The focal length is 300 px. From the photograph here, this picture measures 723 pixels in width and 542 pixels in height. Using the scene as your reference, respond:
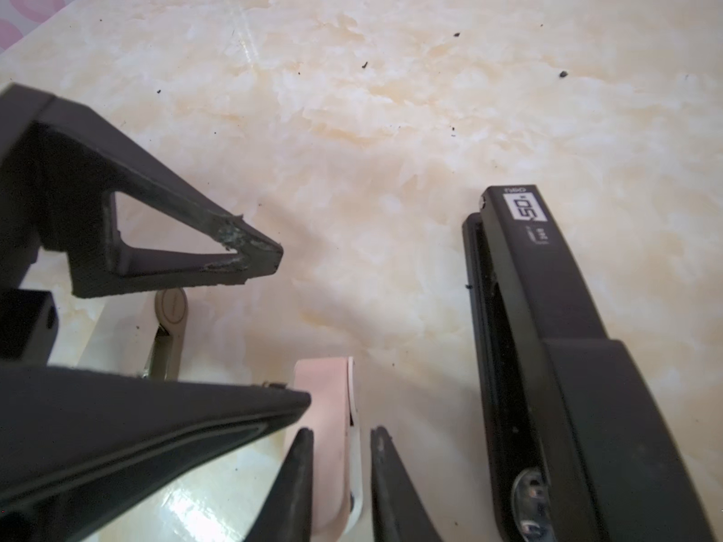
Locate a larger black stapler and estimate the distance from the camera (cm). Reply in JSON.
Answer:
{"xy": [565, 351], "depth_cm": 10.2}

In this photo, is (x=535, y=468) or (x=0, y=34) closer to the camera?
(x=535, y=468)

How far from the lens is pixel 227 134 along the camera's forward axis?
0.237 metres

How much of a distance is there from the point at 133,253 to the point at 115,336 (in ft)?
0.151

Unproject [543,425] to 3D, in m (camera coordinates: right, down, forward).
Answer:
(0.058, 0.046, 0.102)

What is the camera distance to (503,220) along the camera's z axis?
5.64 inches

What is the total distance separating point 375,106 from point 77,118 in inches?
7.78

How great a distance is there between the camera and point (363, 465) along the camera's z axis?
138 millimetres

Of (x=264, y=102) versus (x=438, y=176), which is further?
(x=264, y=102)

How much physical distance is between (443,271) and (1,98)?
17.8cm

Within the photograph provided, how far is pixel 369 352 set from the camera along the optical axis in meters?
0.159

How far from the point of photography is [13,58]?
1.042 ft

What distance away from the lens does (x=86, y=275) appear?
0.334ft

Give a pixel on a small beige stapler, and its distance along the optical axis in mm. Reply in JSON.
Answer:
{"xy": [171, 310], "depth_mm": 161}

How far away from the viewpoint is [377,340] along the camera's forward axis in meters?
0.162

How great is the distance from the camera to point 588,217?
184 mm

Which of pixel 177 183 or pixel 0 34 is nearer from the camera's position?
pixel 177 183

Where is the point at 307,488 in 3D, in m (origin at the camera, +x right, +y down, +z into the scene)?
(-0.014, 0.052, 0.076)

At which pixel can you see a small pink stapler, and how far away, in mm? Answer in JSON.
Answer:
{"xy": [327, 412], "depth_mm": 114}
